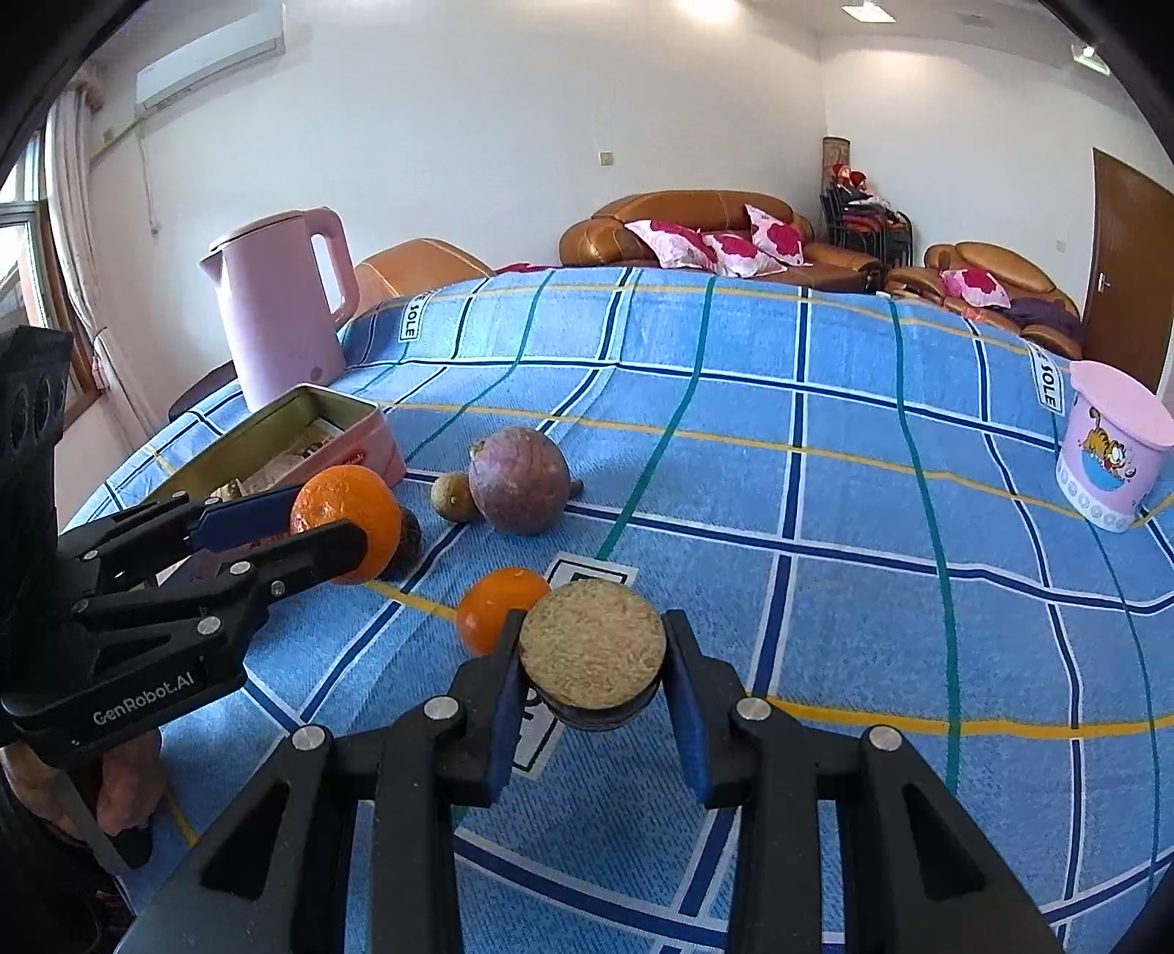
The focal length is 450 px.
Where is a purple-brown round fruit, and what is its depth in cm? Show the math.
Pixel: (519, 478)
Endpoints: (519, 427), (519, 533)
Span in the image = 533 - 427 = 106 px
Physical span ≈ 4.7 cm
Depth = focal length * physical span / span in the image = 450 * 4.7 / 106 = 20.0 cm
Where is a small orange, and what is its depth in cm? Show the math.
Pixel: (515, 588)
Endpoints: (461, 639), (529, 569)
Span in the image = sqrt((529 - 461)^2 + (639 - 569)^2) = 98 px
Physical span ≈ 3.5 cm
Depth = focal length * physical span / span in the image = 450 * 3.5 / 98 = 16.1 cm
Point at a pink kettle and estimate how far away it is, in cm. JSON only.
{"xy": [263, 269], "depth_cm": 32.5}
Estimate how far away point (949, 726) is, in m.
0.11
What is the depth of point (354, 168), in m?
1.48
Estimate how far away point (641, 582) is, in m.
0.18
